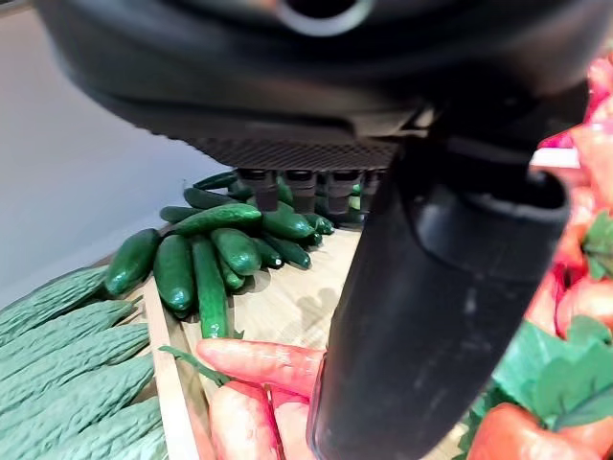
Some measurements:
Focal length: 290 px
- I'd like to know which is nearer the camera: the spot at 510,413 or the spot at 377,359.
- The nearer one is the spot at 377,359.
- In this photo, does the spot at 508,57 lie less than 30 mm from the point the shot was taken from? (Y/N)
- N
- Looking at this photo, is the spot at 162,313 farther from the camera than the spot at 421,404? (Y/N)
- Y
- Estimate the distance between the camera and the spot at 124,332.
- It's about 325 mm away.
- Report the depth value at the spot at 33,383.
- Approximately 270 mm.
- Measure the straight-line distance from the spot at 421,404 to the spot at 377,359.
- I get 16 mm.
